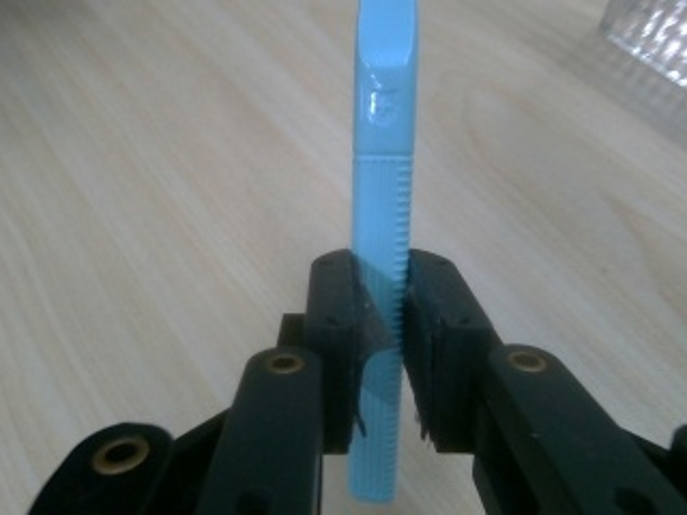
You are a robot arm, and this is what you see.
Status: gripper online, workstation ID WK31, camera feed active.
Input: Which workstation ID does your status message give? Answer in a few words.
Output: Workstation ID WK31
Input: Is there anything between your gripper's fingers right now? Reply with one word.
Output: Yes
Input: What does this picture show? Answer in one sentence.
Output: It shows a black gripper holding a long, narrow light blue plastic object over a pale wood-grain surface.
Input: From the camera's point of view, is pixel (91,48) or pixel (368,486) farther away?
Output: pixel (91,48)
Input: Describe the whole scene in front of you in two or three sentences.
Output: My two black gripper fingers are closed around a slim light blue plastic object with ridges along its side. Behind it is a pale surface with a wood-grain pattern. Part of a clear, textured object is visible in the top right corner.
Input: Which of pixel (16,277) and the spot at (381,230) is the camera farther from?
Output: pixel (16,277)
Input: Tell me the distance between the camera and pixel (71,280). In inches, please. Number only.
Output: 8.0
